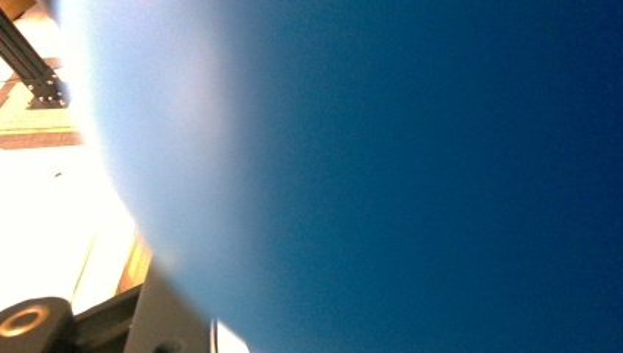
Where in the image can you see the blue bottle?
(412,184)

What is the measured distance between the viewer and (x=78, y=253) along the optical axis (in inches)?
12.27

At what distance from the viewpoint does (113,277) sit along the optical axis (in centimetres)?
33.3
